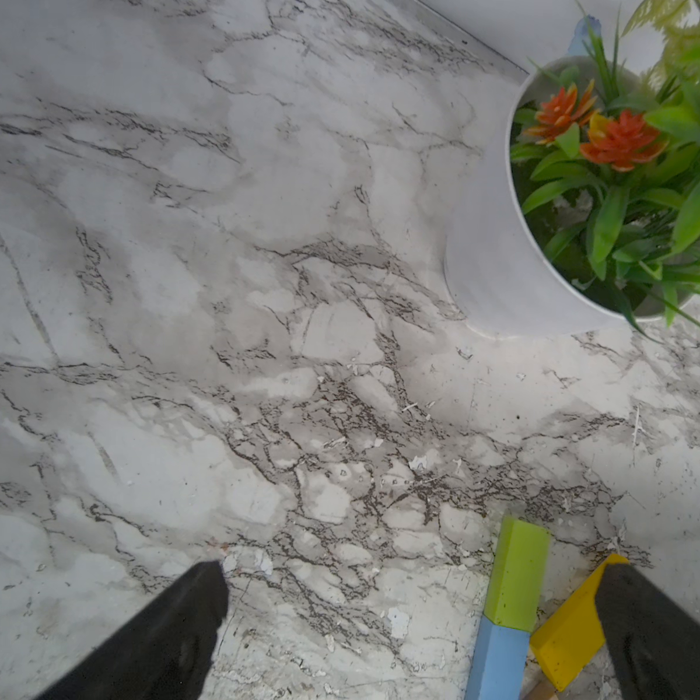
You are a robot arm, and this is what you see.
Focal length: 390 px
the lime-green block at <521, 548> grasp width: 0.034 m
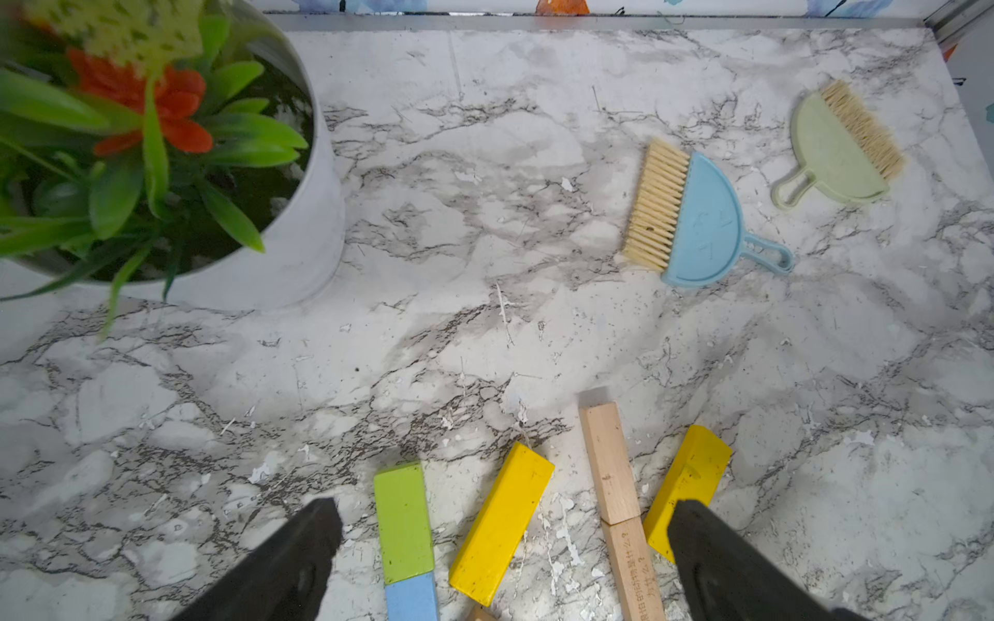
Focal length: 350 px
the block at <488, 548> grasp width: 0.032 m
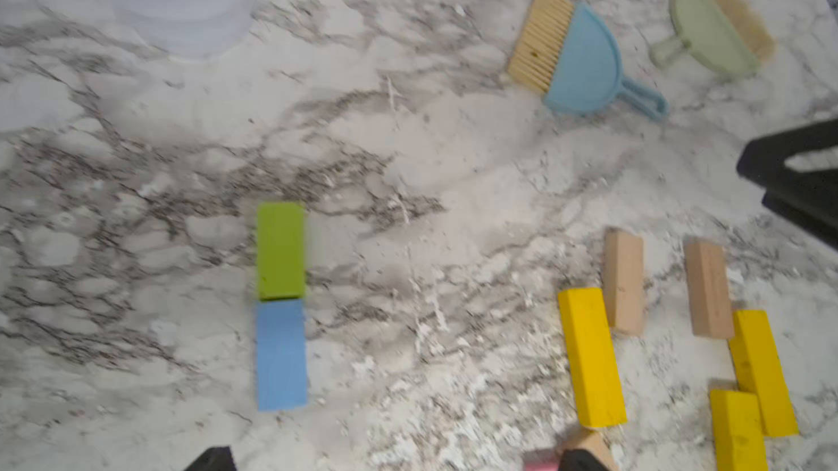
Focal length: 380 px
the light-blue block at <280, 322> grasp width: 0.029 m
